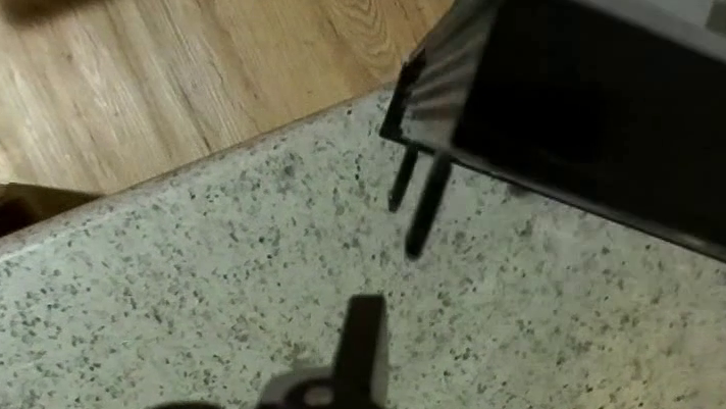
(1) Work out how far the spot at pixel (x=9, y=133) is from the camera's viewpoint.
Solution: 1.24 metres
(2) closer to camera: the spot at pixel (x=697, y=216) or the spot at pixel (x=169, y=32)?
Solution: The spot at pixel (x=697, y=216)
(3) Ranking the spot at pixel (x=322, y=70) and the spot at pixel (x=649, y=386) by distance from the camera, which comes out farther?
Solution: The spot at pixel (x=322, y=70)
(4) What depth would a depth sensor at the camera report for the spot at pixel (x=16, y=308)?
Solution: 0.40 metres
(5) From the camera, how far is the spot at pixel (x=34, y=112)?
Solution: 1.24 metres
